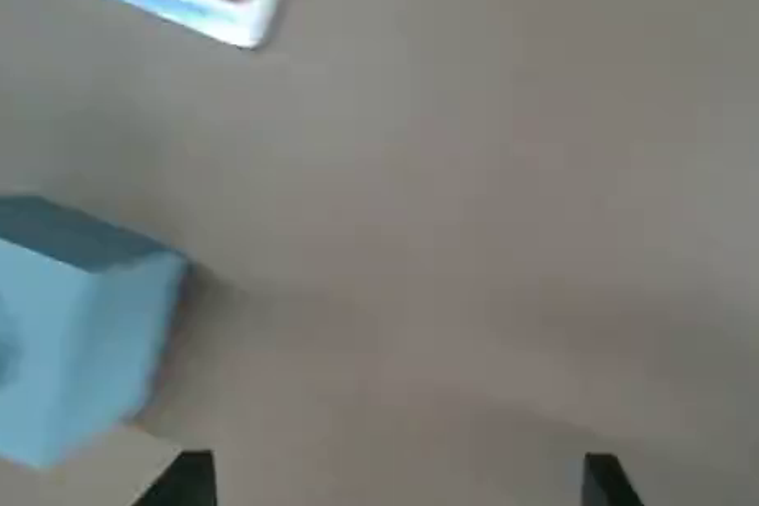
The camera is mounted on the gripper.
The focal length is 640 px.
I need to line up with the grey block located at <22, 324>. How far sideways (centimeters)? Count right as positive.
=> -16.5
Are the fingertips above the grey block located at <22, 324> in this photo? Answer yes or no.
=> No.
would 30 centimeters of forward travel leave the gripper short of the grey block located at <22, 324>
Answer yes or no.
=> No.
